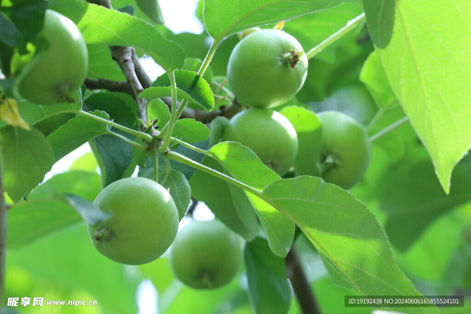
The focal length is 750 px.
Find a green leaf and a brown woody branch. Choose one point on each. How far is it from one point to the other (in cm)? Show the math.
Green leaf: at (257, 181), depth ≈ 35.8 cm
Brown woody branch: at (109, 85), depth ≈ 40.5 cm
Gap in the image plane ≈ 9.3 cm
Depth gap = 40.5 - 35.8 = 4.7 cm
Distance = √(gap in the image plane² + depth gap²) = √(9.3² + 4.7²) = 10.4 cm
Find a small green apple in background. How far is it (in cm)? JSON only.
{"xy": [55, 64], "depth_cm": 28.7}
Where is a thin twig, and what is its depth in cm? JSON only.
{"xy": [129, 74], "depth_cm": 35.3}
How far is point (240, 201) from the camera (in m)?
0.428
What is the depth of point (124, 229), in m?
0.312
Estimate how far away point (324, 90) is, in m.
0.595
